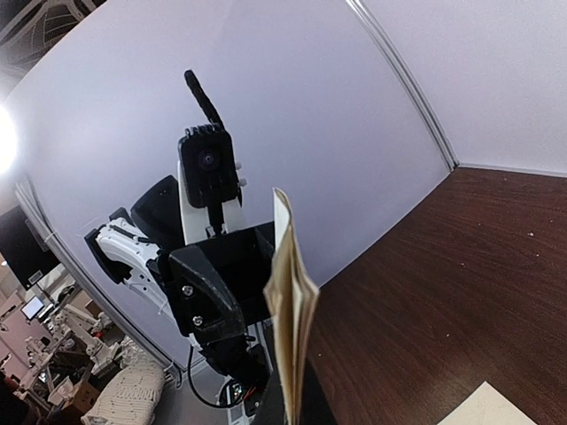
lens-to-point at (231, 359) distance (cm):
50.7
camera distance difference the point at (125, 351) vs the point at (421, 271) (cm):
37.8
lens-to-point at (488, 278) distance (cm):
41.1
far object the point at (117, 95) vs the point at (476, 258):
point at (117, 95)
